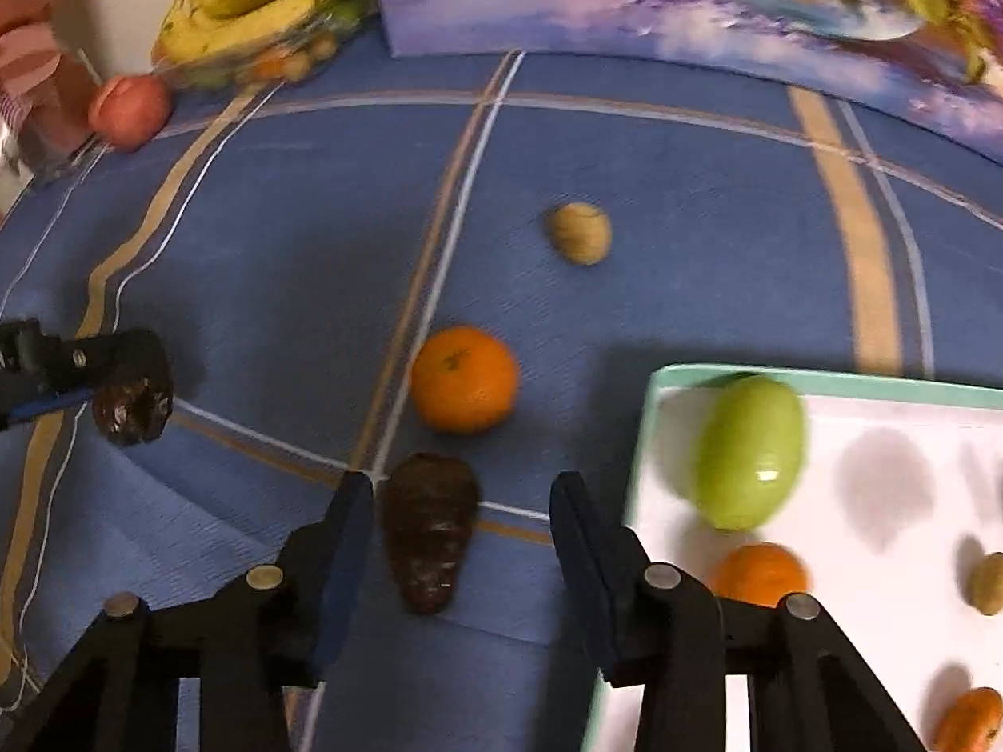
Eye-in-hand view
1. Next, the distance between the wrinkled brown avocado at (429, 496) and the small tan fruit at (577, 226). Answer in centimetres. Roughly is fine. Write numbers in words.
Twelve centimetres
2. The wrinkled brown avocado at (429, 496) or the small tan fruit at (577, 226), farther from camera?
The small tan fruit
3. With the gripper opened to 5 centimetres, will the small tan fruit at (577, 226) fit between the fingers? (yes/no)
Yes
